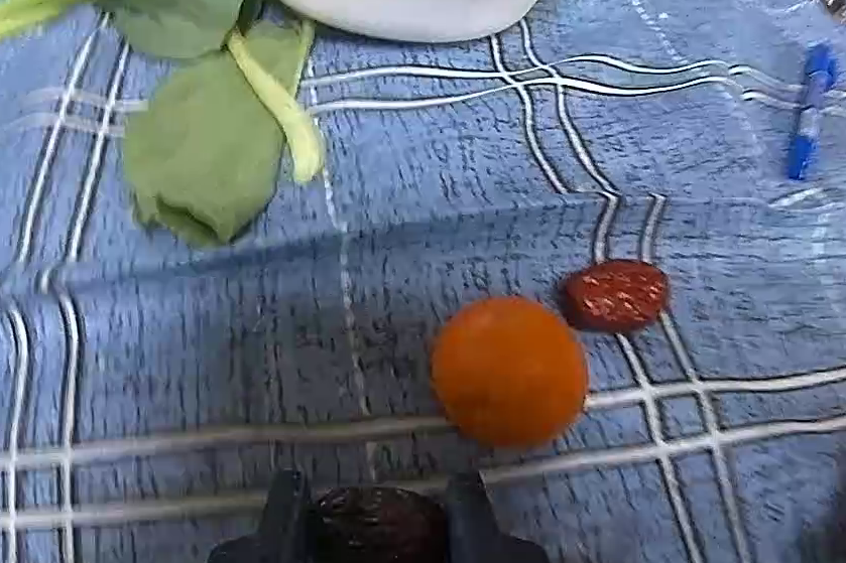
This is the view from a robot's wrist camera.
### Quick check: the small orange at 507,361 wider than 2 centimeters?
yes

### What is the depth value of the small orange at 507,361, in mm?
117 millimeters

